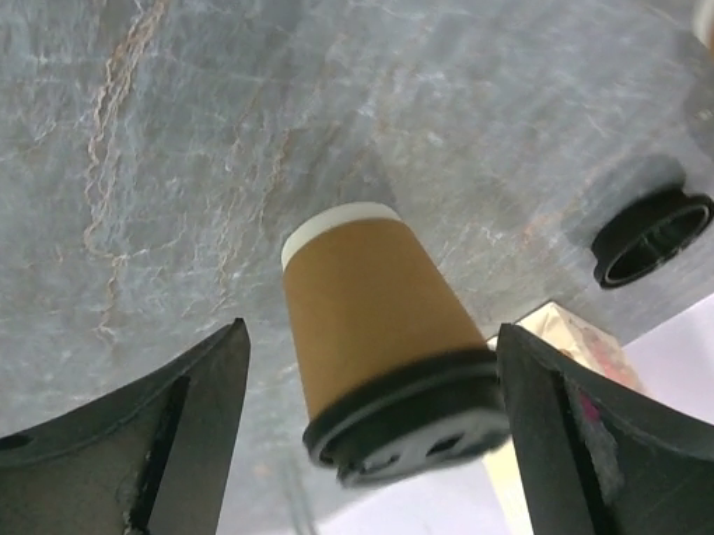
what is distance of the surface at (123, 373) to the camera
In inches, please. Round it. -> 12 inches
Where along the depth axis is the surface at (34, 42), counting from the camera in inches? Round it. -> 6 inches
How much distance lies between the surface at (459, 436) and the surface at (536, 171), point to point in inches? Round it. -> 6 inches
Looking at this photo, is the surface at (531, 385) farther from the camera than the surface at (459, 436)? Return a boolean. -> false
Please report the distance between the lens and the surface at (536, 171). In inches, please. Round it. -> 11 inches
